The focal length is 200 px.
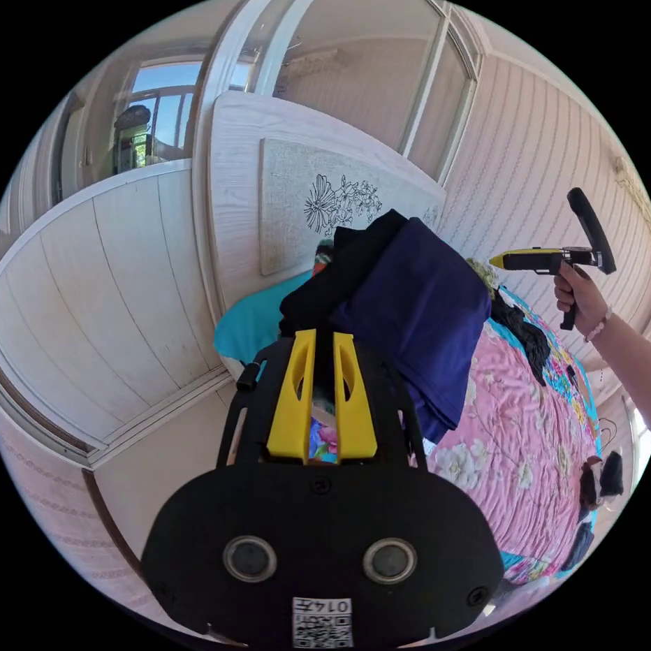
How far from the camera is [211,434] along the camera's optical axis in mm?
838

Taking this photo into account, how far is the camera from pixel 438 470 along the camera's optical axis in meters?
0.313

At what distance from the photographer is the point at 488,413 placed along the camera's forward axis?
0.427 meters

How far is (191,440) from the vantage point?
780mm

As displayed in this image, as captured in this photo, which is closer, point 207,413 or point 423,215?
point 207,413

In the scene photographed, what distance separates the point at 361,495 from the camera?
42 millimetres

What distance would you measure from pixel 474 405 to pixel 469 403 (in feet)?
0.074

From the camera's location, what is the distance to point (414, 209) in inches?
43.88

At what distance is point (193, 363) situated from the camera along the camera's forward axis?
0.786m

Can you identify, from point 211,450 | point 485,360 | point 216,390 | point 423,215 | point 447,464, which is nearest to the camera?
point 447,464

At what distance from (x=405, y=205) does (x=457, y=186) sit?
1.106 meters

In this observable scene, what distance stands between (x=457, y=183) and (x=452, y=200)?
0.188 metres

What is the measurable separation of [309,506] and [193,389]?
112.5cm

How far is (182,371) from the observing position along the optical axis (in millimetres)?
761

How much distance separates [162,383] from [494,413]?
129.9 cm

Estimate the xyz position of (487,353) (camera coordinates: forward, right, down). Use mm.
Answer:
(621, 646, 109)

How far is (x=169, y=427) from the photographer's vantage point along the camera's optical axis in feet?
2.554

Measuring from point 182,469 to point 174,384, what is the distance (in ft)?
1.462

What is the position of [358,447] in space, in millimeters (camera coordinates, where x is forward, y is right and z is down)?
(60, 11, 42)

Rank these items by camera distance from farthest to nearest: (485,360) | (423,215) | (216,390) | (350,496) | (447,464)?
(423,215), (216,390), (485,360), (447,464), (350,496)

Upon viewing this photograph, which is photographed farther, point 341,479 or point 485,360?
point 485,360

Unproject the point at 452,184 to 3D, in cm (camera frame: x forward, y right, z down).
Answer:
(139.0, 124.2, -140.4)

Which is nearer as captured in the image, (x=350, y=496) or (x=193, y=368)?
(x=350, y=496)
